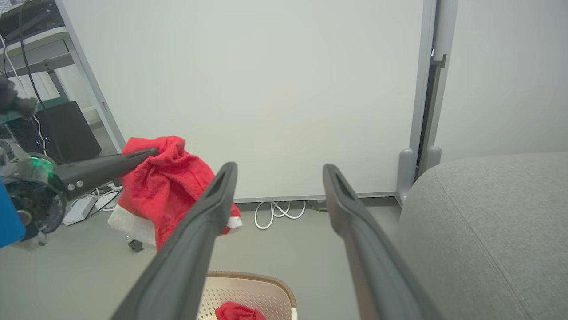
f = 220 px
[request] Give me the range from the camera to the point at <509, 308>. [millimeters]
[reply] 192 mm
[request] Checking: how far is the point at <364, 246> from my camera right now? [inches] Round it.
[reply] 3 in
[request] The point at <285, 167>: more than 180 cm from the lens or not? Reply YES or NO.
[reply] NO
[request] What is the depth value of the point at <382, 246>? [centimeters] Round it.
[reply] 7 cm
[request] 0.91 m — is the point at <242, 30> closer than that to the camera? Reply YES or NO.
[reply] YES
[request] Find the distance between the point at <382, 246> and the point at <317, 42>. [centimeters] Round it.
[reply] 59 cm
